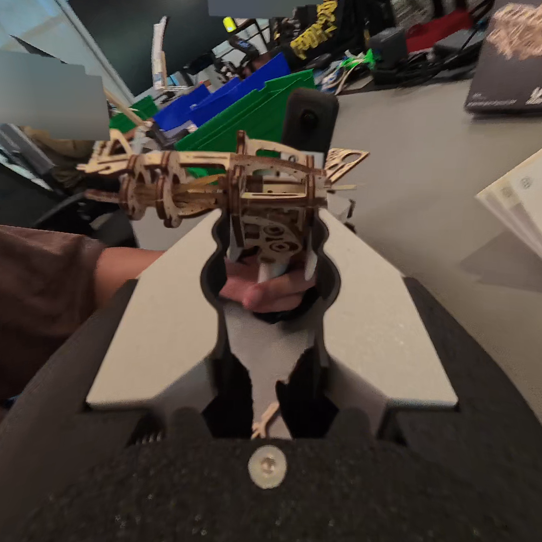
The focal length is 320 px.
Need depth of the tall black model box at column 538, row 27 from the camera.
The camera is separated from the tall black model box at column 538, row 27 by 0.310 metres.
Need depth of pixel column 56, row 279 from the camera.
The camera is separated from pixel column 56, row 279 by 0.393 metres.
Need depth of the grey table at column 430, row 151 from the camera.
The camera is separated from the grey table at column 430, row 151 by 0.386 metres.
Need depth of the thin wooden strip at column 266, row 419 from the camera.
The camera is separated from the thin wooden strip at column 266, row 419 by 0.245 metres.
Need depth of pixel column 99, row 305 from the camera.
The camera is separated from pixel column 99, row 305 by 0.427 metres.
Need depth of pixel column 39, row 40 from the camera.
The camera is separated from pixel column 39, row 40 by 3.902 metres.
